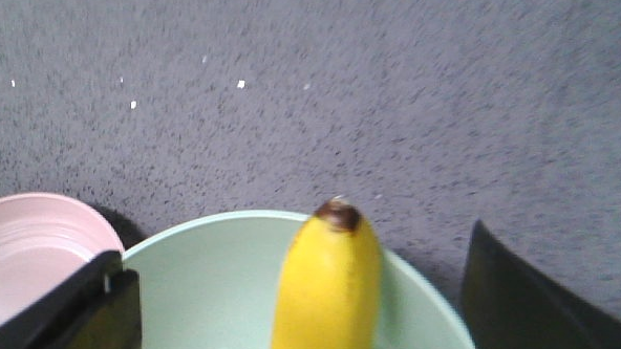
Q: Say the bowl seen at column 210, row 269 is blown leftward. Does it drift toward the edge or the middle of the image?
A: the edge
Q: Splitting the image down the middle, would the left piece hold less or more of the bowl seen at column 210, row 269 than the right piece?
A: more
